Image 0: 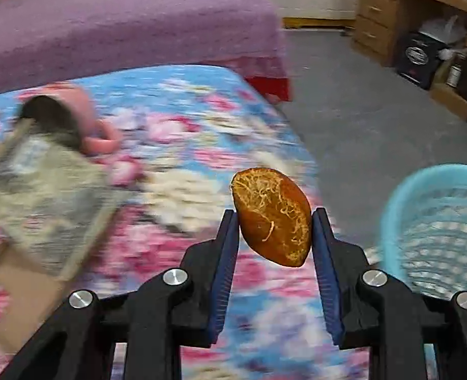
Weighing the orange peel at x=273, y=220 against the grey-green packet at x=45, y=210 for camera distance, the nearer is the orange peel.
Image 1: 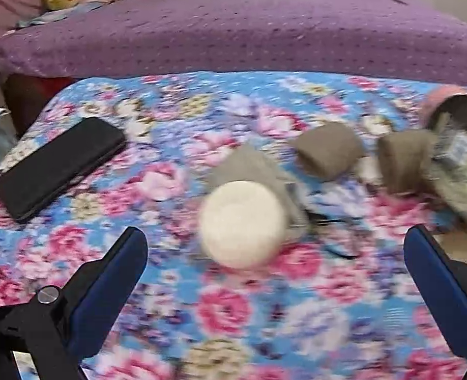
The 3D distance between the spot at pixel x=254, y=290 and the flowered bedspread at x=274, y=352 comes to 0.046m.
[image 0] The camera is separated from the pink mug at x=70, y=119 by 0.244m.
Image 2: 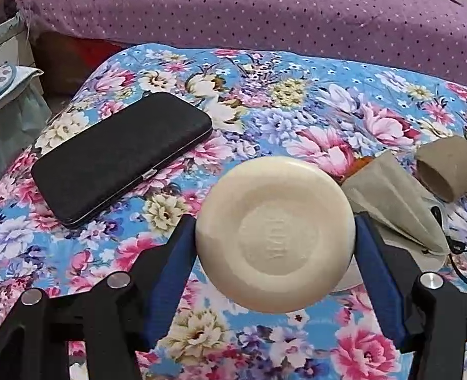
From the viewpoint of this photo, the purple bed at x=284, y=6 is 0.769m away.
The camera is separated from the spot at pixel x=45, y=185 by 0.214m.
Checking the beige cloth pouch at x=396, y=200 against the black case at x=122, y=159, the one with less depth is the beige cloth pouch.
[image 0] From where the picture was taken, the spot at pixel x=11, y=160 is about 0.220m away.
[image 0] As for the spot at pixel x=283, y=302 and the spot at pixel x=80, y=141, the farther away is the spot at pixel x=80, y=141.
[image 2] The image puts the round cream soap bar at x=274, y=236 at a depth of 0.106m.
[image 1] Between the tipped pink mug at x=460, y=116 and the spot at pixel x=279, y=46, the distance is 0.725m.
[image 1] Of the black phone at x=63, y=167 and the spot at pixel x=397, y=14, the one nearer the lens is the black phone at x=63, y=167.
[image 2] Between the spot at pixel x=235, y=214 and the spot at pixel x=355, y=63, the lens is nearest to the spot at pixel x=235, y=214.
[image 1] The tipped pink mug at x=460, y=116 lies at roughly 0.232m from the camera.
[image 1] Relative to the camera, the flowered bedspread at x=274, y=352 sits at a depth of 0.162m.
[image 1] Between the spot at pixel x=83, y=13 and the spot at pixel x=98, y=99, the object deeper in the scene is the spot at pixel x=83, y=13.
